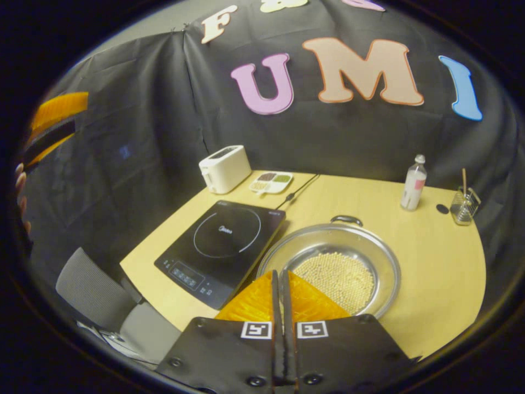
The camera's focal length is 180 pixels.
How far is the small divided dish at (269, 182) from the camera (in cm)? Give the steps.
Real size ≈ 16.6 cm
Edges: (252, 183), (290, 183)
Size in the image = 290 - 252 = 38 px
Distance from the camera = focal length × real size / size in the image = 180 × 16.6 / 38 = 78.6 cm
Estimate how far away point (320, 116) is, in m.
0.58
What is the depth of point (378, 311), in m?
0.22
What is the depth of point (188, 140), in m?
0.81
